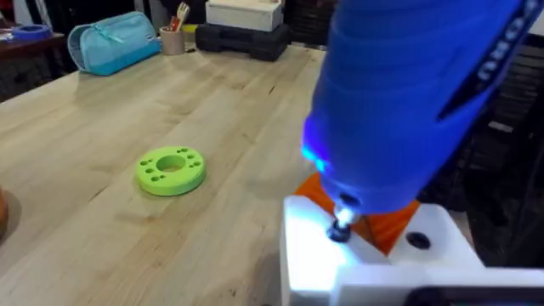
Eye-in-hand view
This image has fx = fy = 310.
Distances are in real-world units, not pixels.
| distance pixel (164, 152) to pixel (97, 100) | 10.0 inches. |
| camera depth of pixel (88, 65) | 25.5 inches. |
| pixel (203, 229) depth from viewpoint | 13.9 inches. |
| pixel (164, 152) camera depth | 17.0 inches. |
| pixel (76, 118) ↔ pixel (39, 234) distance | 10.2 inches. |
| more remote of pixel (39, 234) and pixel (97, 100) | Pixel (97, 100). |
